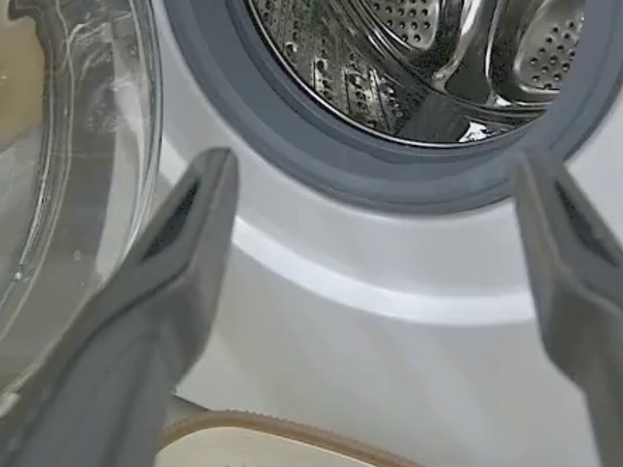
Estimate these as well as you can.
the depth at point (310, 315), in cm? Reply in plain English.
The depth of point (310, 315) is 58.0 cm.
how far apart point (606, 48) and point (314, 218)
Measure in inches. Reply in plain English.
Point (314, 218) lies at a distance from point (606, 48) of about 10.3 in.
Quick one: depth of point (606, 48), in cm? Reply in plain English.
Measured from the camera, point (606, 48) is 36.0 cm away.
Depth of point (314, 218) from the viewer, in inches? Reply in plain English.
In this image, the depth of point (314, 218) is roughly 21.5 in.
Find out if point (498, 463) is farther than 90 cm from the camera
no
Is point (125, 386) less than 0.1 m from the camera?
yes
